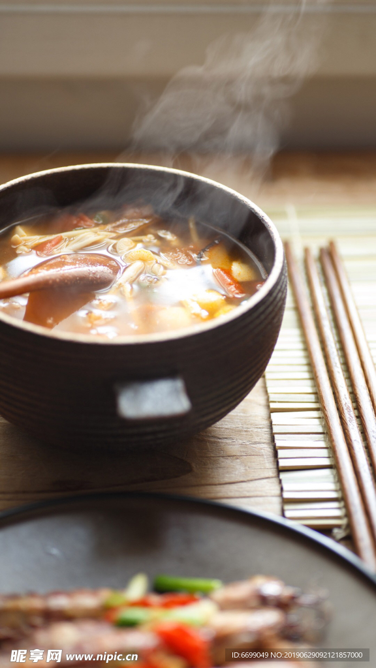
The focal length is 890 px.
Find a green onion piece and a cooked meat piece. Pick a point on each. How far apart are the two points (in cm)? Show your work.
Green onion piece: pixel (186, 584), depth ~ 34.8 cm
Cooked meat piece: pixel (256, 593), depth ~ 33.7 cm
Gap across the image ~ 2.6 cm
Depth gap = 34.8 - 33.7 = 1.1 cm
Total distance = sqrt(gap across the image**2 + depth gap**2) = sqrt(2.6**2 + 1.1**2) = 2.8 cm
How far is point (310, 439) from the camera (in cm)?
45.0
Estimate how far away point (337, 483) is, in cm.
42.3
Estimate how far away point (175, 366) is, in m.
0.36
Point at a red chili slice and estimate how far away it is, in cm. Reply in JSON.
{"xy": [165, 600], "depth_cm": 33.8}
